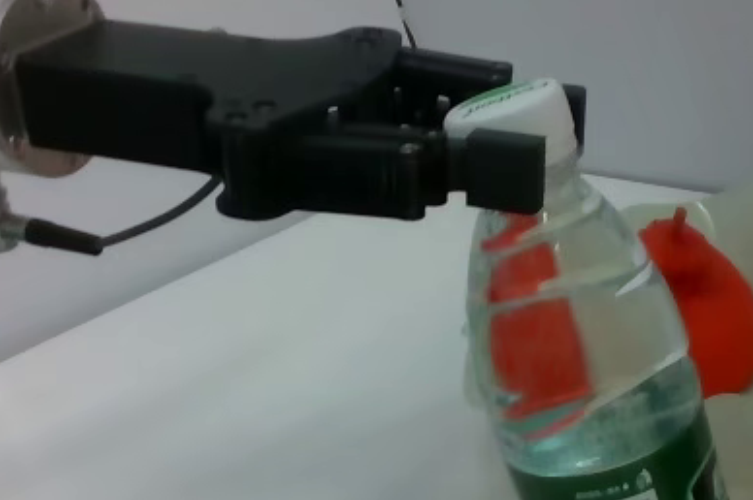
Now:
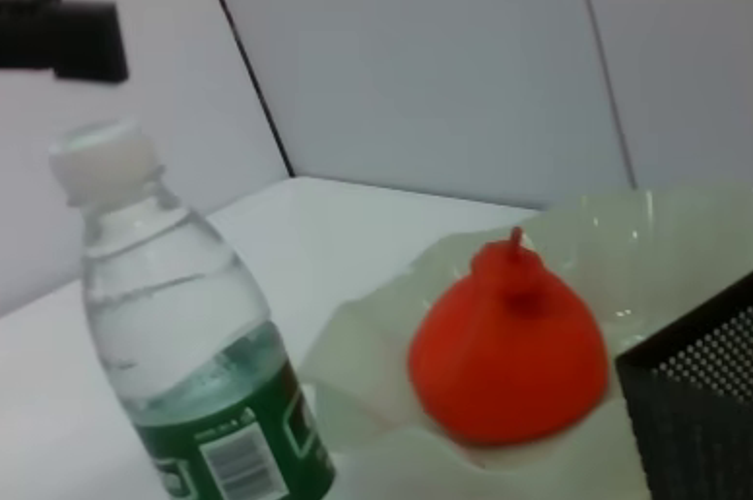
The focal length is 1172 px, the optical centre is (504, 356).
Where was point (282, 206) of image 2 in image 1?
hidden
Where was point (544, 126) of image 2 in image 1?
[708, 111]
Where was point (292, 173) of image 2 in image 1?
hidden
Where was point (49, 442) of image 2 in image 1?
[231, 400]
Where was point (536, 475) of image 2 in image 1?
hidden
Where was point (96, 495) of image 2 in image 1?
[277, 448]
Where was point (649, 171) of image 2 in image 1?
out of view
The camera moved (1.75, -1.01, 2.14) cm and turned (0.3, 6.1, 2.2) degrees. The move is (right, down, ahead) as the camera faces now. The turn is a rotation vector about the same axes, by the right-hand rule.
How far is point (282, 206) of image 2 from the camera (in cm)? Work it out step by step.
Same point in image 1: hidden, so can't triangulate
Depth by eye ≈ 90.0 cm
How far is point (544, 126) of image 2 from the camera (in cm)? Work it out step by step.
Same point in image 1: (708, 111)
Lens distortion: small
Corrected for the turn = (708, 111) rotated by (-0.3, -6.1, -2.2) degrees = (572, 115)
Disparity in x = 572 − 544 = 28 px
Pixels from centre = 572 − 504 = 68 px
Depth = (focal length × move right − pixels from centre × move ahead) ÷ disparity = (1172 × 1.75 − 68 × 2.14) ÷ 28 = (2051 − 145.52) ÷ 28 = 1905.48 ÷ 28 = 68.1 cm
